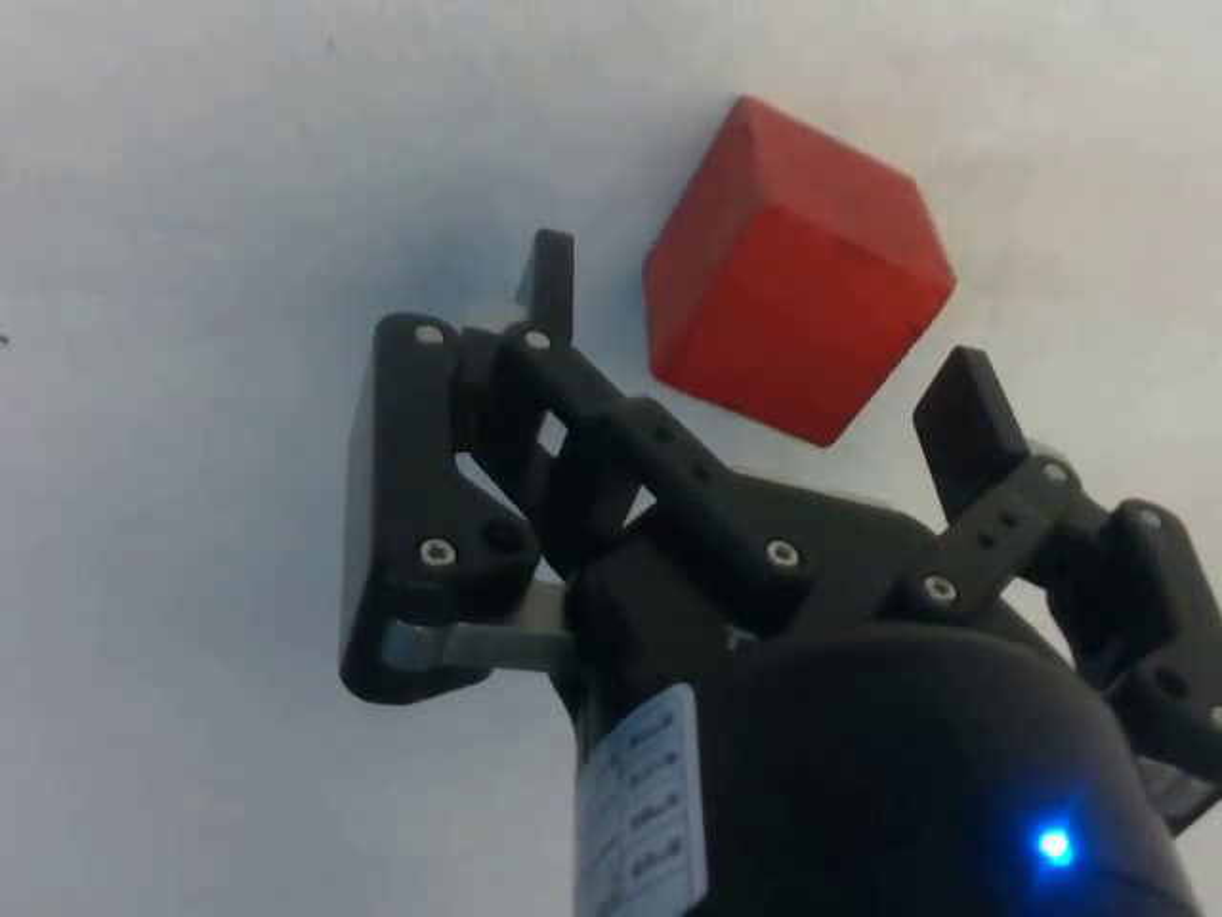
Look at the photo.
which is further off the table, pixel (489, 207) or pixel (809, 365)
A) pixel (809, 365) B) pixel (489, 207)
A
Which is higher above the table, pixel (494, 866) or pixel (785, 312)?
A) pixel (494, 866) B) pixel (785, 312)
B
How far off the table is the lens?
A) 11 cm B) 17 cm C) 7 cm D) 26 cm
D
